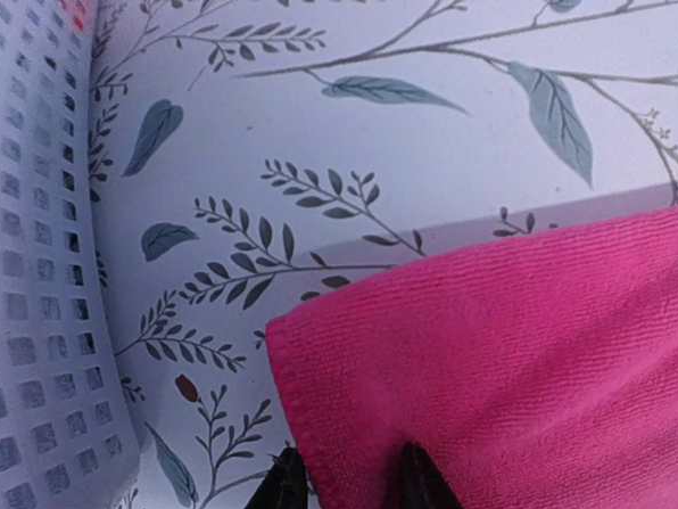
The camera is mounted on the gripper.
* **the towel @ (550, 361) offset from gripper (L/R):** 4.8 cm to the right
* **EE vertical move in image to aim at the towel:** up
